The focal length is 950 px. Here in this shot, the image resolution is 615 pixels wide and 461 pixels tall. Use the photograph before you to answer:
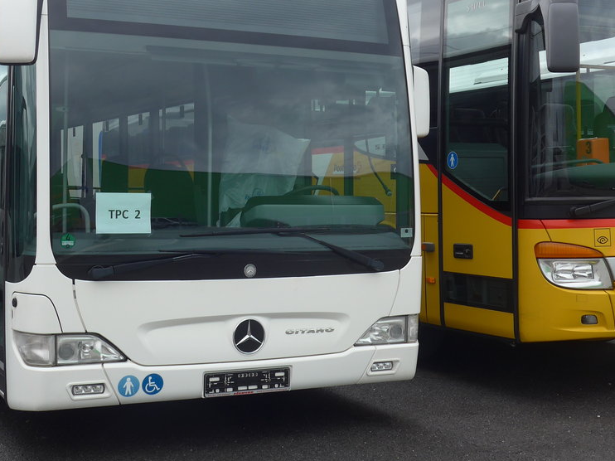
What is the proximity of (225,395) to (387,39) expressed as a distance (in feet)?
7.59

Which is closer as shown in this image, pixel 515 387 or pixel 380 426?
pixel 380 426

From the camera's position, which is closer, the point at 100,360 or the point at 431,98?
the point at 100,360

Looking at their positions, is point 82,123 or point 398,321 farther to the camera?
point 398,321

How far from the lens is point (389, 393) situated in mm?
6972

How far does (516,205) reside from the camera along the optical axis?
21.4 ft

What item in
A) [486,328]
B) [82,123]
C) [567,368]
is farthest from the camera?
[567,368]

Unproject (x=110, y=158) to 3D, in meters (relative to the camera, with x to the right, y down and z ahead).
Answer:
(-1.00, -0.36, 4.79)

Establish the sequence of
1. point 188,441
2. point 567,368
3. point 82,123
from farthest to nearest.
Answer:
point 567,368, point 188,441, point 82,123

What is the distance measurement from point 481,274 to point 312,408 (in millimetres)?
1537

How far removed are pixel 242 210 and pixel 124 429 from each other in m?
1.65

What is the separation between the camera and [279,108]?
208 inches

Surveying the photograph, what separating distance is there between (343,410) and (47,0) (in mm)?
3319

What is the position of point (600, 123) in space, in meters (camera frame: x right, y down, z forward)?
(1.95, -0.71, 6.48)

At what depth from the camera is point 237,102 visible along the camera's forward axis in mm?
5171

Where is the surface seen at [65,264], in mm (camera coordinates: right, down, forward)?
(-1210, 169, 4709)

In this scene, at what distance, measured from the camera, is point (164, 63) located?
5.01m

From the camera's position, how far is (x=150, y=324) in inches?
195

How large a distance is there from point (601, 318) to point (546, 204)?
0.82 m

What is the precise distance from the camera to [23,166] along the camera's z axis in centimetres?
475

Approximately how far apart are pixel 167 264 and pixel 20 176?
875 millimetres

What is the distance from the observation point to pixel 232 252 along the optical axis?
5.10 meters

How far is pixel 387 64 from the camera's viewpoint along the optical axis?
18.8 ft
